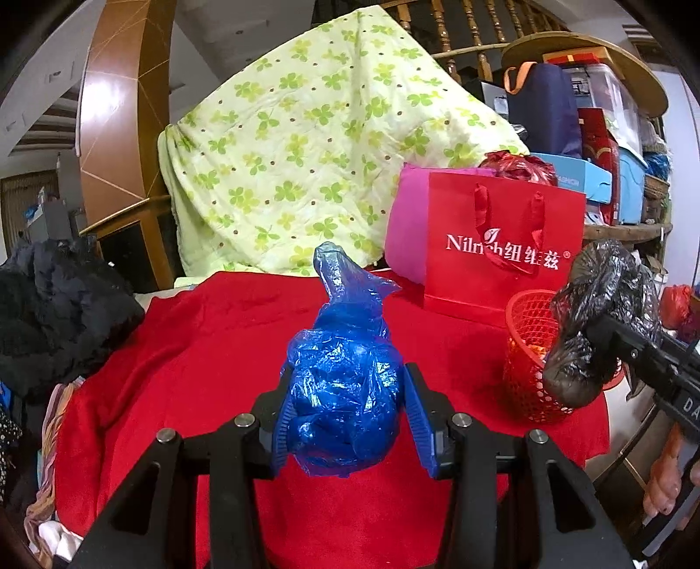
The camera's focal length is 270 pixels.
Does point (302, 317) or point (162, 384) sit farther from the camera?
point (302, 317)

What's the distance to point (130, 346) from the camera position, in m?
0.549

Work out how far point (415, 119) is from the camera's viewpoint. (in m)
0.731

